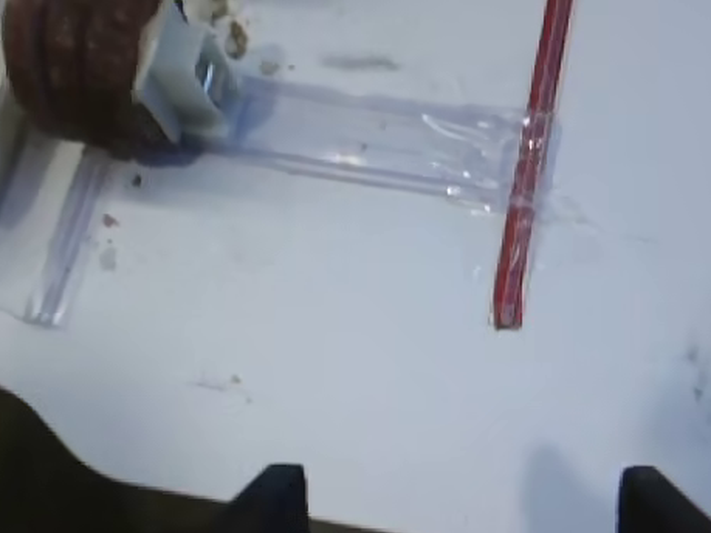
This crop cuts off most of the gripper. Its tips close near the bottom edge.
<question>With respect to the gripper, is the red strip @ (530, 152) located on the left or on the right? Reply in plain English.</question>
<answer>With respect to the fingers, the red strip @ (530, 152) is located on the right.</answer>
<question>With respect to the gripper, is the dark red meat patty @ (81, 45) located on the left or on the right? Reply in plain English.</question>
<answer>With respect to the fingers, the dark red meat patty @ (81, 45) is located on the left.</answer>
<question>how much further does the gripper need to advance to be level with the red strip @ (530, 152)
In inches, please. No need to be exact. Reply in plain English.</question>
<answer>Only counting the approach direction, the red strip @ (530, 152) is forward of the fingertip plane by 8 inches.</answer>
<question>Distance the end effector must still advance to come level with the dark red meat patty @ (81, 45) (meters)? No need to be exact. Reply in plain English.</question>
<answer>Only counting the approach direction, the dark red meat patty @ (81, 45) is forward of the fingertip plane by 0.16 meters.</answer>
